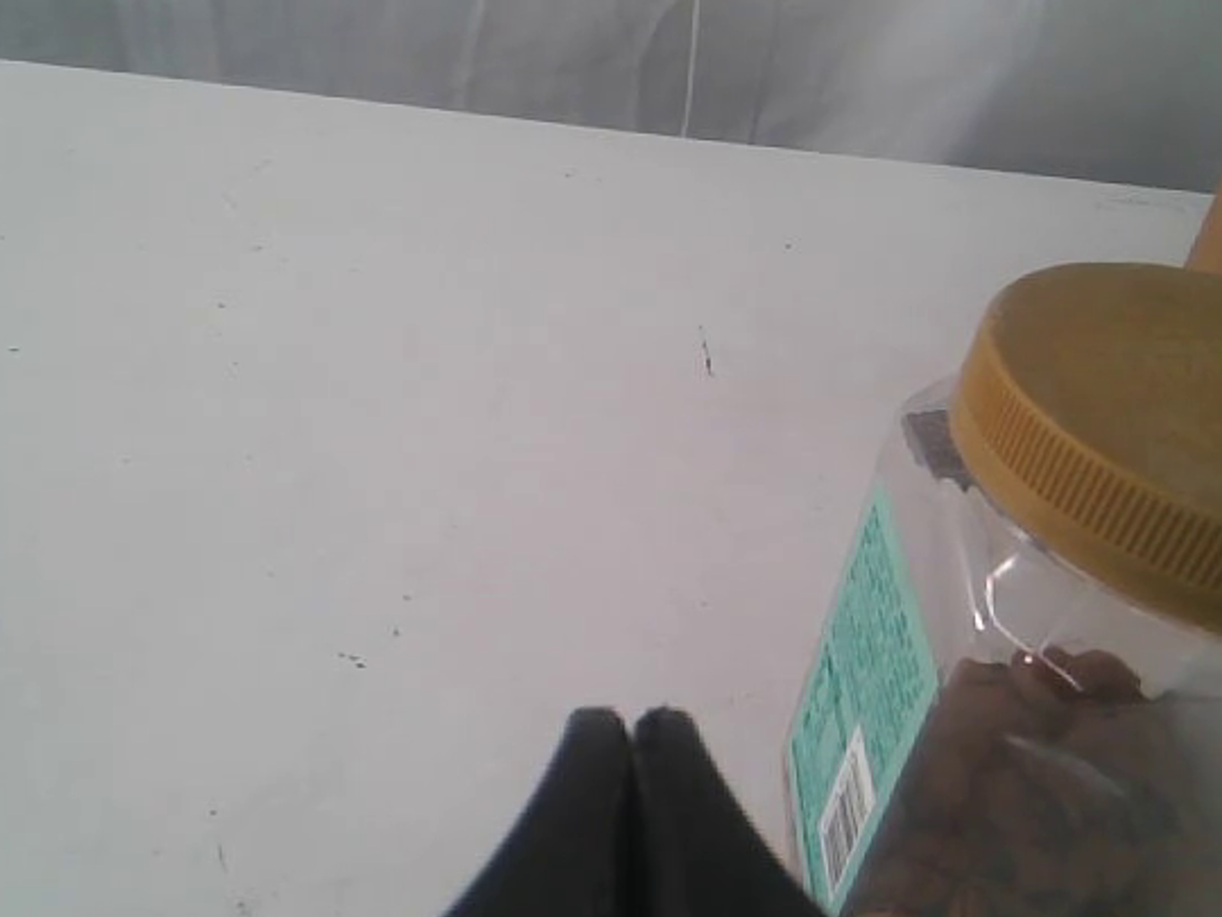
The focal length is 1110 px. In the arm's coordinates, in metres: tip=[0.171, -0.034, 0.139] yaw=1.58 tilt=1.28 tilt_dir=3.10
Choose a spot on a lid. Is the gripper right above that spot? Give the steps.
Lid: at (1150, 413)
Going straight down, the gripper lands: below the picture
Gap right in the picture ≈ 0.084 m
Gap up in the picture ≈ 0.076 m
Picture right, in the arm's axes = (cos(yaw), sin(yaw)) = (cos(1.58), sin(1.58)) = (-0.009, 1.000)
Picture up, in the arm's axes = (-sin(yaw), cos(yaw)) = (-1.000, -0.009)
Move = gap right · picture right + gap up · picture up = 0.084 · (-0.009, 1.000) + 0.076 · (-1.000, -0.009) = (-0.077, 0.083) m
Target = tip + move = (0.171, -0.034) + (-0.077, 0.083) = (0.094, 0.049) m
Length of the move = √((-0.077)² + 0.083²) = 0.113 m
Lined up (within 0.02 m)? 0.113 ≥ 0.02, so no
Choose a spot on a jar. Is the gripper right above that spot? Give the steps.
Jar: at (1064, 748)
Going straight down, the gripper lands: below the picture
Gap right in the picture ≈ 0.079 m
Gap up in the picture ≈ 0.047 m
Picture right, in the arm's axes = (cos(yaw), sin(yaw)) = (cos(1.58), sin(1.58)) = (-0.009, 1.000)
Picture up, in the arm's axes = (-sin(yaw), cos(yaw)) = (-1.000, -0.009)
Move = gap right · picture right + gap up · picture up = 0.079 · (-0.009, 1.000) + 0.047 · (-1.000, -0.009) = (-0.048, 0.079) m
Target = tip + move = (0.171, -0.034) + (-0.048, 0.079) = (0.123, 0.045) m
Length of the move = √((-0.048)² + 0.079²) = 0.092 m
Lined up (within 0.02 m)? 0.092 ≥ 0.02, so no
